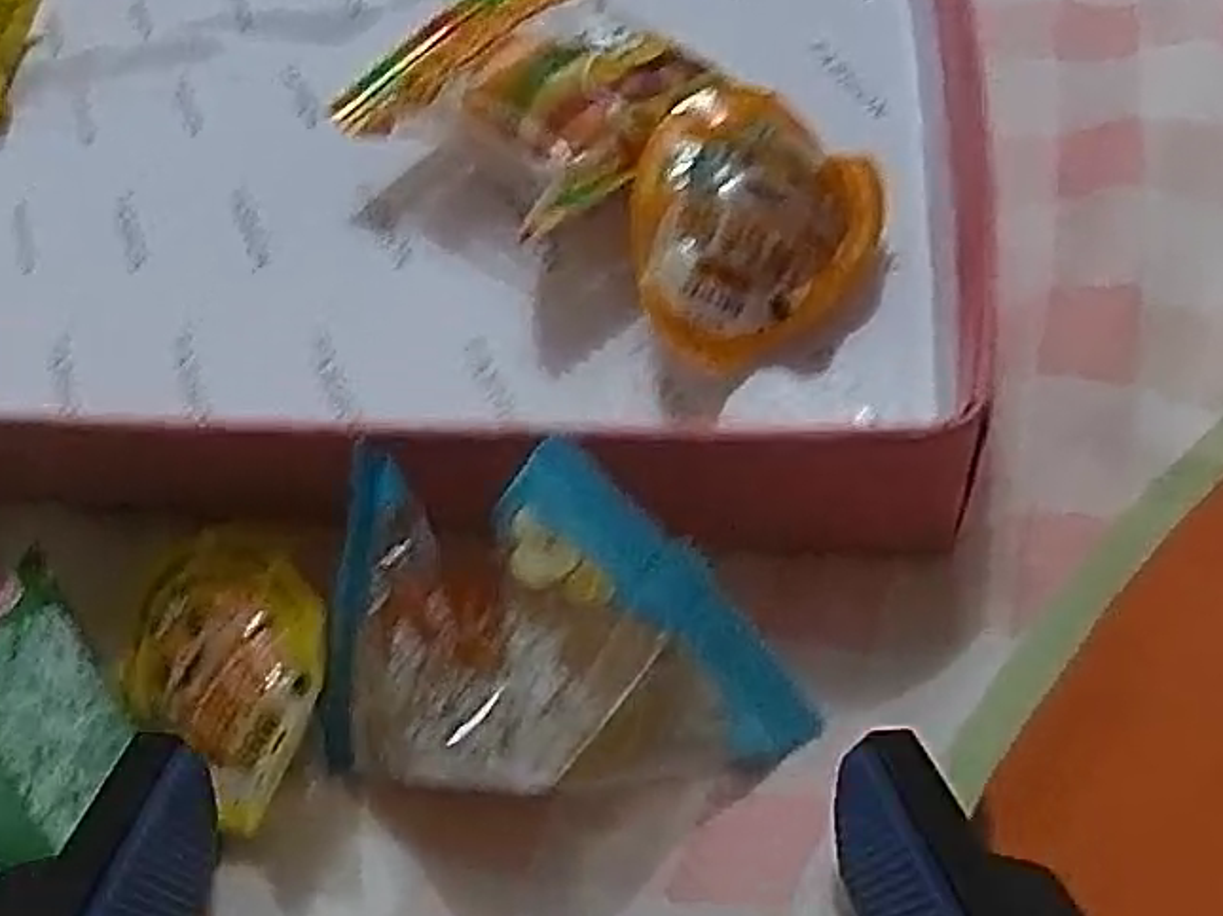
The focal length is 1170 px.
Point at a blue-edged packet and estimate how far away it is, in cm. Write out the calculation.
Pixel: (577, 651)
Edges: (561, 438), (571, 787)
Size in pixels = √((571 - 561)² + (787 - 438)²) = 349 px
Physical size ≈ 3.9 cm
Distance = focal length × physical size / size in pixels = 1170 × 3.9 / 349 = 13.1 cm
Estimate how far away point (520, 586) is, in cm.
12.9
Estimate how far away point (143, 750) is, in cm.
11.1
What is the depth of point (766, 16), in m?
0.21
